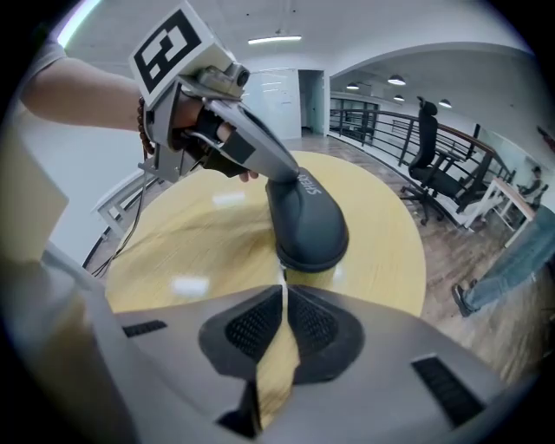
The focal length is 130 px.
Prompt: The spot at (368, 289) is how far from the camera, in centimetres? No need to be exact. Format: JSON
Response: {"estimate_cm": 11}

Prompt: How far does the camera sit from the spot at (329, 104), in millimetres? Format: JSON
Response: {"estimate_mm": 3409}

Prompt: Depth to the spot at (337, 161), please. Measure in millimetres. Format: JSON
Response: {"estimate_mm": 324}

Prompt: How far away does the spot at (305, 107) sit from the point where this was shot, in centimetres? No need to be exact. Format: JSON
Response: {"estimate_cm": 417}

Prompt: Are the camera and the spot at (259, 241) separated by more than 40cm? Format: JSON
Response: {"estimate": false}

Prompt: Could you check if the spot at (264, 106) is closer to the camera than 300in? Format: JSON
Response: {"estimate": true}

